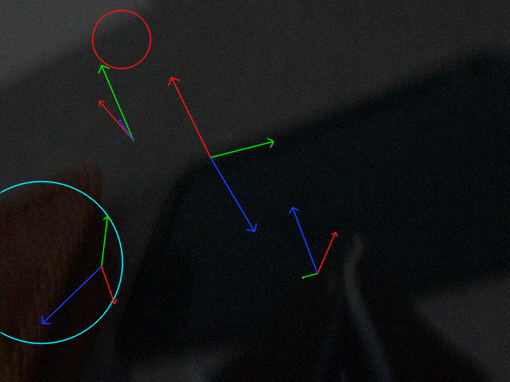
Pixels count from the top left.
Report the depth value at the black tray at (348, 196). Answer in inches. 16 inches
